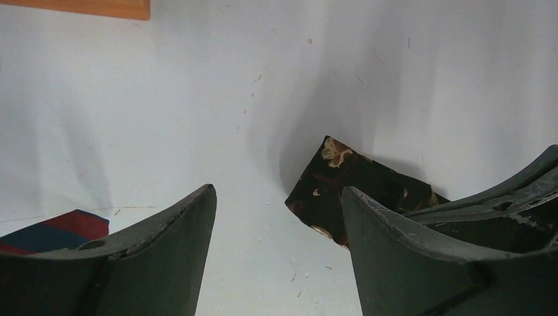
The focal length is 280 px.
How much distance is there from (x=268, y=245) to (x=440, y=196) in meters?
0.190

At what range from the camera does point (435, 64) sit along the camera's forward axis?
289mm

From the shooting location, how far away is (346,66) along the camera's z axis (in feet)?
0.860

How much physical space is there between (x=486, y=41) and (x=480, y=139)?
0.347 ft

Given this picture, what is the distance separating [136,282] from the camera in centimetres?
7.0

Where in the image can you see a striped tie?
(59, 230)

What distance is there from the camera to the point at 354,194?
12.7 centimetres

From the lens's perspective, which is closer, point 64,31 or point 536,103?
point 64,31

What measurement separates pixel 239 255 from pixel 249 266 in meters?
0.014

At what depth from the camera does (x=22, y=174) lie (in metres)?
0.200

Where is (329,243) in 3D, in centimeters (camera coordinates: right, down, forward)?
(4.7, 8.2, 27.3)

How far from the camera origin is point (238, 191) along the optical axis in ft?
0.801

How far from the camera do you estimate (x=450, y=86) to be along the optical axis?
0.973 feet

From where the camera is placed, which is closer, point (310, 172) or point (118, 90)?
point (118, 90)

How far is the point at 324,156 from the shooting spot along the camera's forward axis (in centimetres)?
25.9

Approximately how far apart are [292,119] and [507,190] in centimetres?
16.0

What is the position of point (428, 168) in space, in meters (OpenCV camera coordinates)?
(0.155, 0.011, 0.297)

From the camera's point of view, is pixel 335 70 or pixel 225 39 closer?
pixel 225 39
